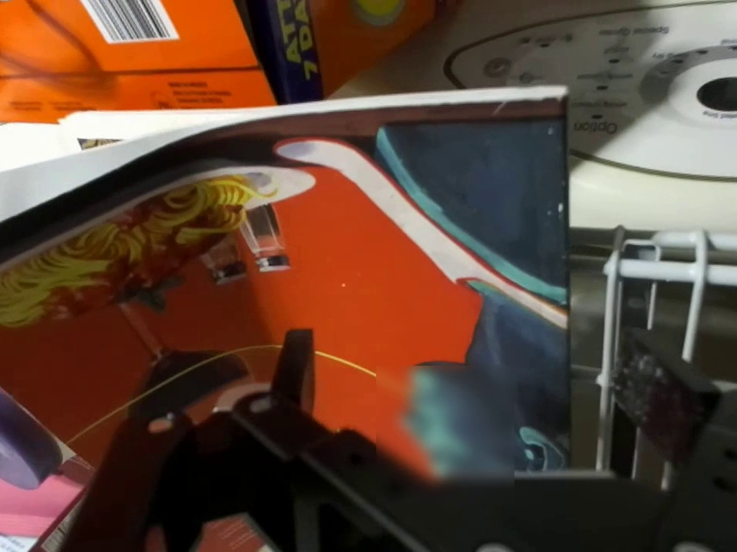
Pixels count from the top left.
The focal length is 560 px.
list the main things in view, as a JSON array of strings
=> ["printed illustration", "orange packaging with barcode", "white control panel with dial", "white wire rack", "pink and purple item", "black gripper parts"]
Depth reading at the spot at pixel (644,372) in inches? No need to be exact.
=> 6 inches
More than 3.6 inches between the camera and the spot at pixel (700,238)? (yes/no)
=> yes
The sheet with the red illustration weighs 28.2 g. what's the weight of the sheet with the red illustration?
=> 28.2 g
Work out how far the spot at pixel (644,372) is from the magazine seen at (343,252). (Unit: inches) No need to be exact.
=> 4 inches
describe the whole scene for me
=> A printed illustration with a red background, showing a plate of spaghetti and part of a figure in dark teal, fills most of the view. Orange packaging sits behind it at the upper left, with an upside-down white control panel at the upper right and white wire racking below that. Black gripper parts cover much of the bottom edge.
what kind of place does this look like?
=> A cluttered indoor spot with printed items and packaging piled next to a white appliance-style control panel.
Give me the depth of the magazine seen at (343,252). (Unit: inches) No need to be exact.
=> 8 inches
